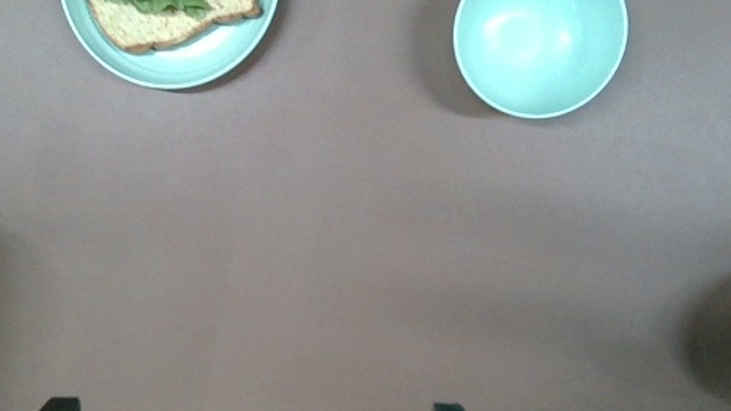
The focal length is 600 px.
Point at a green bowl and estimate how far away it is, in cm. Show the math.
Location: (540, 26)
Edges: (454, 31), (627, 31)
Apparent span = 627 - 454 = 173 px
Physical span ≈ 13.4 cm
Depth = focal length * physical span / apparent span = 600 * 13.4 / 173 = 46.5 cm
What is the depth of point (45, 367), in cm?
60.0
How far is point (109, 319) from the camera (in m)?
0.587
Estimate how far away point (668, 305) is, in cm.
54.2
